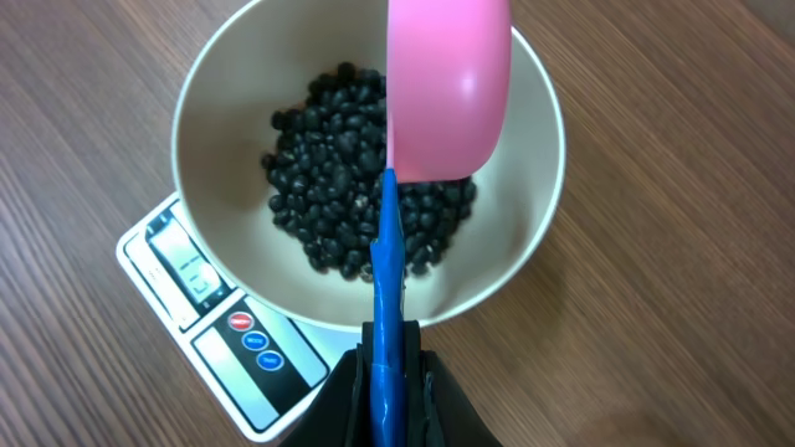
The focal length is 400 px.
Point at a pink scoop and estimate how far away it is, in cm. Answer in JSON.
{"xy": [449, 35], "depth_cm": 10.9}
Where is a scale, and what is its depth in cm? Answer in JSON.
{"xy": [263, 358], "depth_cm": 23.0}
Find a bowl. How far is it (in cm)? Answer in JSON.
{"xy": [286, 39], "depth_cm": 20.5}
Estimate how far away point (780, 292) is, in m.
0.266
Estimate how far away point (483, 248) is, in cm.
20.1
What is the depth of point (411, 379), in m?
0.081
